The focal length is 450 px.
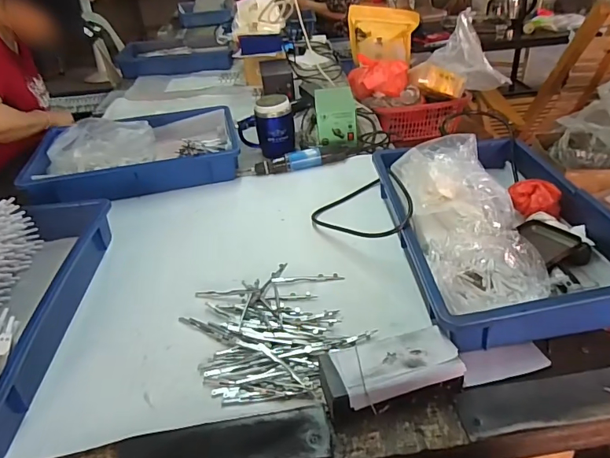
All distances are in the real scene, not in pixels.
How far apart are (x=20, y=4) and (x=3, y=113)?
35.5 centimetres

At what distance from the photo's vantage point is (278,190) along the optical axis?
92.7 cm

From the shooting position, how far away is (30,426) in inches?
21.48

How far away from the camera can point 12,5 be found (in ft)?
4.071

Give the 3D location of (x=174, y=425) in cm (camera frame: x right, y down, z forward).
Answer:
(-14.5, 21.5, 52.3)

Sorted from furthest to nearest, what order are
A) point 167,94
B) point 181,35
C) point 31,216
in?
1. point 181,35
2. point 167,94
3. point 31,216

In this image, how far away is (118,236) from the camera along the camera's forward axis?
824mm

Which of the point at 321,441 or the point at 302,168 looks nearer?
the point at 321,441

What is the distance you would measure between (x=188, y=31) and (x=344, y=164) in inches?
83.74

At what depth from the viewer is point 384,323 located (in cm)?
61.6

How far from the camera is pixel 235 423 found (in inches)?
20.28

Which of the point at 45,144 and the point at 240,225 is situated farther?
the point at 45,144

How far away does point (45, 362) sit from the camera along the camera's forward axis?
602 mm

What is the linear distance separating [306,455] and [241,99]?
1175mm

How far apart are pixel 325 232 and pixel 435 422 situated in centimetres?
37.2

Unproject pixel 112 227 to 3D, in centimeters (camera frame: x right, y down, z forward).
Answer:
(-35.9, -0.5, 84.0)

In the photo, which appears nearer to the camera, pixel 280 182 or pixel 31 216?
pixel 31 216

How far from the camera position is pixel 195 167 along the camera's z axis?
95.1 cm

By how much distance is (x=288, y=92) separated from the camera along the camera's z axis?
134.3 cm

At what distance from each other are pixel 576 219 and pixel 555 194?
0.155 feet

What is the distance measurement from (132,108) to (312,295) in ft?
3.239

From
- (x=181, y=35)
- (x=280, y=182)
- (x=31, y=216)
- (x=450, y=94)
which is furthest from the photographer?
(x=181, y=35)

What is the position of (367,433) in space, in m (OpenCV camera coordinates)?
(0.066, 0.214, 0.497)
